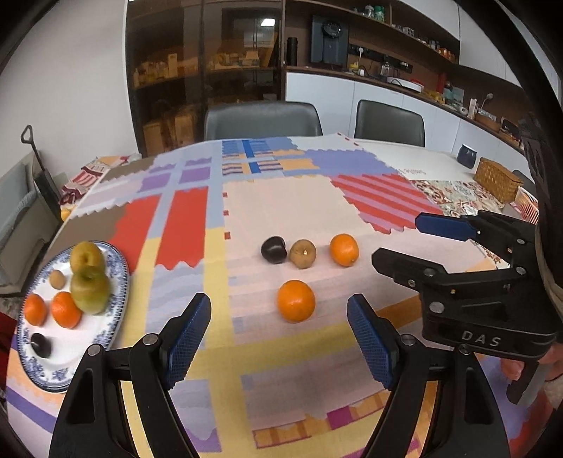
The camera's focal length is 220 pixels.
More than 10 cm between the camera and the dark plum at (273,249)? yes
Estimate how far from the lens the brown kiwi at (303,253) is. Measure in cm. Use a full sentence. From the lens, the brown kiwi at (303,253) is about 20.9 cm away.
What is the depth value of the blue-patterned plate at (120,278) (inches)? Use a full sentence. The z-distance from the camera to the blue-patterned plate at (120,278) is 7.3 in.
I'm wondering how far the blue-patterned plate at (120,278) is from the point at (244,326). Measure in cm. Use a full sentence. The distance from the point at (244,326) to the blue-patterned plate at (120,278) is 14.5 cm.
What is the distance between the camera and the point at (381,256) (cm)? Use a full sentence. The camera is separated from the point at (381,256) by 12.5 cm.
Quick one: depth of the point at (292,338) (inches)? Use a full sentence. In camera coordinates, the point at (292,338) has a depth of 6.5 in.
